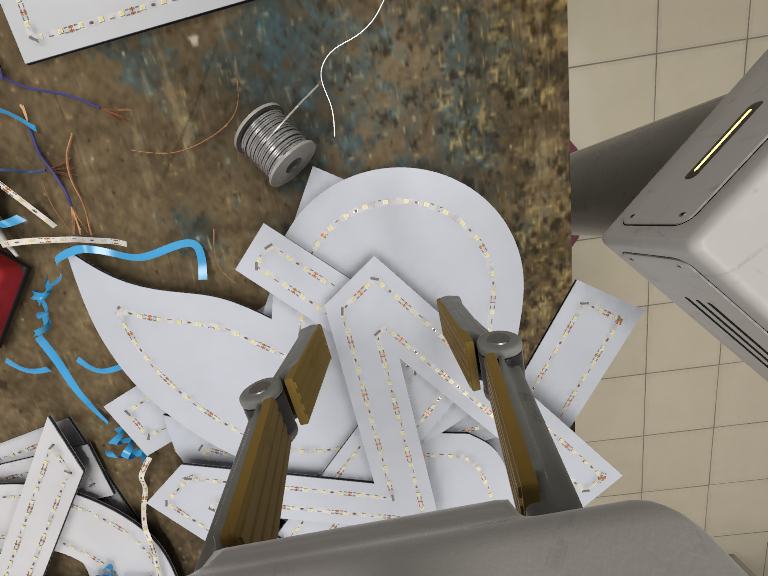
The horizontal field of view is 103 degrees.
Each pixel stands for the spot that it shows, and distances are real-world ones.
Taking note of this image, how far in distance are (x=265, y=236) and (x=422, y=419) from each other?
0.211 meters

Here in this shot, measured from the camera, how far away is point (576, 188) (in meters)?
0.517

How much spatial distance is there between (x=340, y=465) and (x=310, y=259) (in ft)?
0.642

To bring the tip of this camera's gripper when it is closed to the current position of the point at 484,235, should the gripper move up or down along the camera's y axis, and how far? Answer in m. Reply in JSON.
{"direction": "up", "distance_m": 0.074}

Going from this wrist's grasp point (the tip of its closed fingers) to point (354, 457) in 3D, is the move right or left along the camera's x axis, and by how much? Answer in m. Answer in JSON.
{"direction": "left", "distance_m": 0.027}

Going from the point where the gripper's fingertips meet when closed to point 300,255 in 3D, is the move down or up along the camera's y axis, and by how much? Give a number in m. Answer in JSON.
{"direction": "up", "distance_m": 0.057}

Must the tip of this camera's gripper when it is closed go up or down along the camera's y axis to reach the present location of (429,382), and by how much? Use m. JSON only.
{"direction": "down", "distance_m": 0.053}

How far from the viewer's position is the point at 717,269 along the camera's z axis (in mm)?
173

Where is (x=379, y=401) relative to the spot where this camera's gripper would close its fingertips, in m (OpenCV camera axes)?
(-0.003, 0.071, 0.104)

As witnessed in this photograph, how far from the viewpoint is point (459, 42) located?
238mm

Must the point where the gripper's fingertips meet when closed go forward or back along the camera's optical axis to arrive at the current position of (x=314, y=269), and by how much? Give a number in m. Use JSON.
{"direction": "forward", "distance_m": 0.086}

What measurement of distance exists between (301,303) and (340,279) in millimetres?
39

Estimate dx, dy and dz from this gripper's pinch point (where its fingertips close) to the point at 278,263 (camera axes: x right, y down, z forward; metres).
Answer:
(-0.087, -0.050, 0.085)

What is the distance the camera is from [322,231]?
0.254m

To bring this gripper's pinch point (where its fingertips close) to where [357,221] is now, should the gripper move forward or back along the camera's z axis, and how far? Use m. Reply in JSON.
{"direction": "forward", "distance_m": 0.083}

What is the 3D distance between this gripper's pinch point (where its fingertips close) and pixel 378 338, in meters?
0.093

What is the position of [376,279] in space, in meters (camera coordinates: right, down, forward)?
(-0.006, -0.007, 0.252)

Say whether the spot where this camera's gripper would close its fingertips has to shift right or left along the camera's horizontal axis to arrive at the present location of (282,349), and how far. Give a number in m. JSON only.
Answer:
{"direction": "left", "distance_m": 0.089}

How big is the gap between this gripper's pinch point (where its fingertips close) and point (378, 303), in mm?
89

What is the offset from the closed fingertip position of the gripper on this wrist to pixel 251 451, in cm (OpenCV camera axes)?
(-4.0, 2.0, -7.6)
